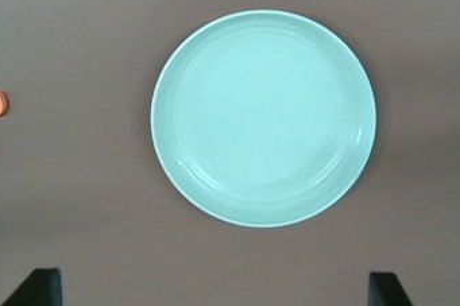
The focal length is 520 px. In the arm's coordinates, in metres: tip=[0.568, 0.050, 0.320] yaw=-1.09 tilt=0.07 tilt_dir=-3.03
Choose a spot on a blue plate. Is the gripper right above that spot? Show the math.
Blue plate: at (265, 112)
Where the gripper would land: (247, 95)
Gap right in the picture: about 0.015 m
Gap up in the picture: about -0.016 m
Picture right, in the arm's axes = (cos(yaw), sin(yaw)) = (cos(-1.09), sin(-1.09)) = (0.462, -0.887)
Picture up, in the arm's axes = (-sin(yaw), cos(yaw)) = (0.887, 0.462)
Move = gap right * picture right + gap up * picture up = 0.015 * (0.462, -0.887) + (-0.016) * (0.887, 0.462) = (-0.007, -0.021) m
Goal = tip + move = (0.568, 0.050) + (-0.007, -0.021) = (0.561, 0.029) m
Length of the move = sqrt((-0.007)^2 + (-0.021)^2) = 0.022 m
Lined up (within 0.02 m)? 0.022 >= 0.02, so no
